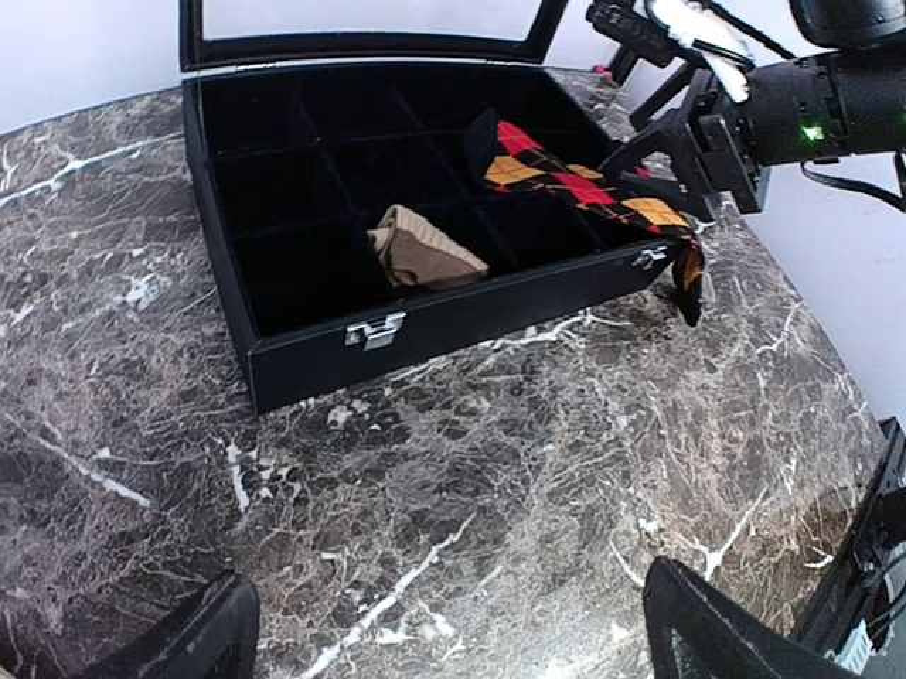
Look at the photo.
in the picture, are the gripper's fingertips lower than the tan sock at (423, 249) Yes.
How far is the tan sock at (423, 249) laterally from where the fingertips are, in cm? Approximately 1.3 centimetres left.
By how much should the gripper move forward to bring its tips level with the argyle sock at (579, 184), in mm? The argyle sock at (579, 184) is 328 millimetres ahead.
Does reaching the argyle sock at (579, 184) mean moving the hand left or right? For the argyle sock at (579, 184), it's right.
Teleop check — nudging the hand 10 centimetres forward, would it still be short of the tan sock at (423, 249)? Yes
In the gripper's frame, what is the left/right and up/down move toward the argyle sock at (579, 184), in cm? It's 11.0 centimetres right and 5.1 centimetres up.
